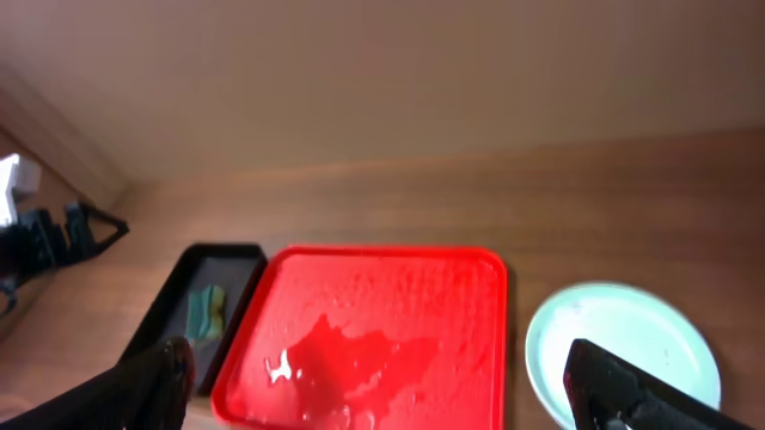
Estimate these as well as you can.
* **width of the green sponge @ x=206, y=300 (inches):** 2.3
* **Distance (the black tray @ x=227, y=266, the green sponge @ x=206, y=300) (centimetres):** 9.0
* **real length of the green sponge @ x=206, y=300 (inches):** 3.4
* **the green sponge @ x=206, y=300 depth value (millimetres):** 655
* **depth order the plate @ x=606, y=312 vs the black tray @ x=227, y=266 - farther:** black tray
